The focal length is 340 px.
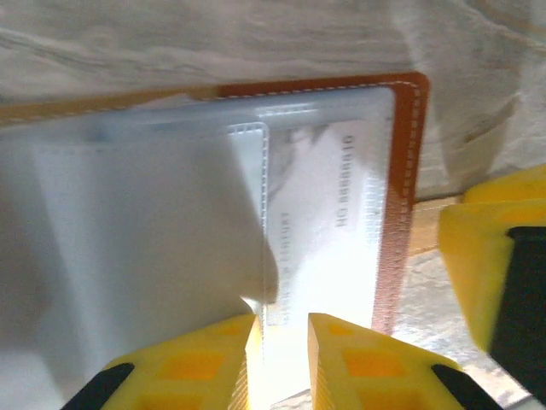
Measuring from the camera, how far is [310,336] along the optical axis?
8.4cm

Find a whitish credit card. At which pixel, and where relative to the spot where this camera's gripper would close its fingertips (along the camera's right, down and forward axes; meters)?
(333, 196), offset (0.014, -0.037, -0.002)

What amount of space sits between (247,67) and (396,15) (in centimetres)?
4.1

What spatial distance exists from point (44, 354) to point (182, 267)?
0.040m

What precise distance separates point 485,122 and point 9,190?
0.131 meters

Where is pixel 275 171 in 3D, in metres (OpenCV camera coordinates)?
(0.000, -0.008, 0.082)

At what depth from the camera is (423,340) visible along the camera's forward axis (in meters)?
0.148

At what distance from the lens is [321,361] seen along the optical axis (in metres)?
0.065

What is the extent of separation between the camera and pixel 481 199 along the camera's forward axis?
114 millimetres

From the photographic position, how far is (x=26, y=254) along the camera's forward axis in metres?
0.071

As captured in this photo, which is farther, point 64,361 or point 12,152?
point 64,361

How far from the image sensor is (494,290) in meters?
0.078

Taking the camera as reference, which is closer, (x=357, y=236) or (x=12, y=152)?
(x=12, y=152)

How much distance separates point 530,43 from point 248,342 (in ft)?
0.391

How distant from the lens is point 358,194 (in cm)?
9.4

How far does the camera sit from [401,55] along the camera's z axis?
3.49 inches

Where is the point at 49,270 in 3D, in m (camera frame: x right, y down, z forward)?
(-0.051, 0.014, 0.074)

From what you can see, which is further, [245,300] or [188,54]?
[245,300]
